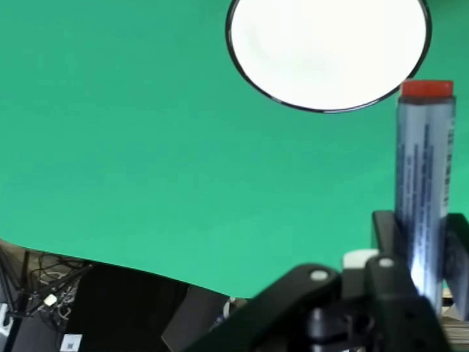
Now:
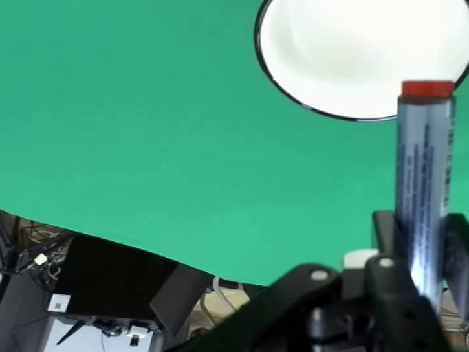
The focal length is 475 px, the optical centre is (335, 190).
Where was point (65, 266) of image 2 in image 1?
[75, 306]
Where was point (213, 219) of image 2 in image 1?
[211, 234]
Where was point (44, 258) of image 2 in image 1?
[54, 299]
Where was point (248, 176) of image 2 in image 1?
[240, 187]
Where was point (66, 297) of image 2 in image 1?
[78, 336]
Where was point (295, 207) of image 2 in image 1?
[289, 214]
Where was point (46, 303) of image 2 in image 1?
[58, 344]
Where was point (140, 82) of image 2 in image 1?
[130, 101]
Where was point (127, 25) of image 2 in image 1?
[114, 47]
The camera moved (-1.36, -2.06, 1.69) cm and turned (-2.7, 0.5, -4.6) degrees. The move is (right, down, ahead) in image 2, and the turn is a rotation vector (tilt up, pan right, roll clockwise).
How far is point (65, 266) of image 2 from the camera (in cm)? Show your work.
Match in image 1: (75, 306)
Lens distortion: small
Without the rotation = (75, 306) rotated by (2.7, -0.5, 4.6) degrees = (64, 262)
Disparity in y = 262 - 266 = -4 px, too small to triangulate
Depth: about 219.1 cm
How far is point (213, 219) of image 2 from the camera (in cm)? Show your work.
Match in image 1: (211, 234)
Lens distortion: small
Without the rotation = (211, 234) rotated by (2.7, -0.5, 4.6) degrees = (205, 201)
Disparity in y = 201 - 219 = -18 px
Pixels from centre = 201 - 190 = 11 px
Depth = (focal length * move down - pixels from centre * move ahead) / disparity = (475 * (-2.06) - 11 * 1.69) / (-18) = (-978.5 - 18.59) / (-18) = -997.09 / (-18) = 55.4 cm
